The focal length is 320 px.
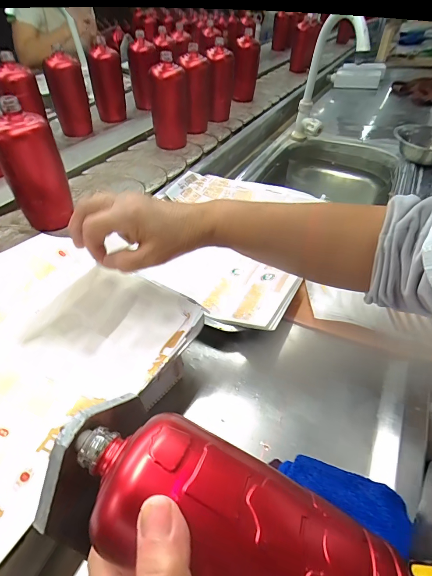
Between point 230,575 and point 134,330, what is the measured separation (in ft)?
0.79

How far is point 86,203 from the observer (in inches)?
11.93

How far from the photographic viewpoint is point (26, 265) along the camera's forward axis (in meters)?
0.41

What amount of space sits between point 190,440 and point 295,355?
241 millimetres

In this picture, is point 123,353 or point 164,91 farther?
point 164,91

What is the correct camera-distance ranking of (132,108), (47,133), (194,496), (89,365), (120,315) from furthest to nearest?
(132,108), (47,133), (120,315), (89,365), (194,496)

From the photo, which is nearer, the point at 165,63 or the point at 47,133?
the point at 47,133

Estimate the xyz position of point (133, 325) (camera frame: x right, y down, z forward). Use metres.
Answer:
(-0.091, 0.042, 0.358)

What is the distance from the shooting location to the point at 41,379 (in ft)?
1.05

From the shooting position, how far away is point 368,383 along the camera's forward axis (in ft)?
1.22

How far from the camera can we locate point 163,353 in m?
0.32

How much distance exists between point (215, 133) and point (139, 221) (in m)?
0.74

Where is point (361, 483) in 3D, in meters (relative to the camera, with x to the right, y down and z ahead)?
(0.110, 0.148, 0.245)

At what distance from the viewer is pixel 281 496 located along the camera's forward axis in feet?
0.59

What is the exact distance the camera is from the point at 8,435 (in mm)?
280

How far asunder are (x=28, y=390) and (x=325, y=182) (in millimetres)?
837

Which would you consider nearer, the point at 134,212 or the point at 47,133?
the point at 134,212

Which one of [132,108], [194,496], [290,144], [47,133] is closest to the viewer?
[194,496]

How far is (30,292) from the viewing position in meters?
0.40

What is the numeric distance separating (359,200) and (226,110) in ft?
1.53

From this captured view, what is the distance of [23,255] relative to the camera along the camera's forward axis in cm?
42.4

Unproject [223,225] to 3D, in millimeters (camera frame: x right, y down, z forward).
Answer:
(7, -60, 311)
